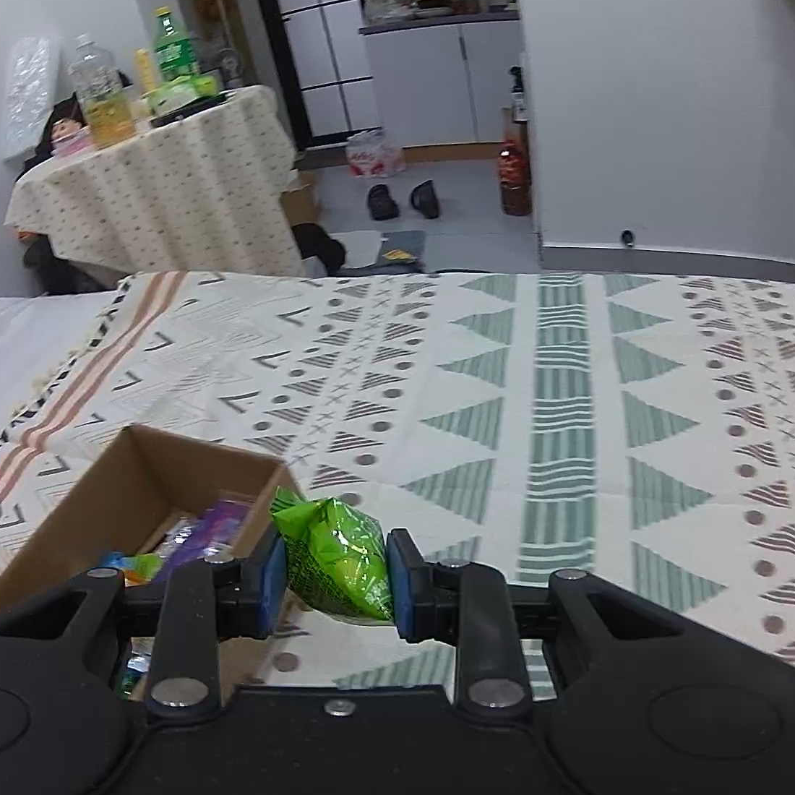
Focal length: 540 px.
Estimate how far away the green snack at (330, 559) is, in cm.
13.8
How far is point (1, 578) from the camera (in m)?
0.302
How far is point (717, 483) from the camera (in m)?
0.347
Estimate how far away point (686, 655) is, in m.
0.055
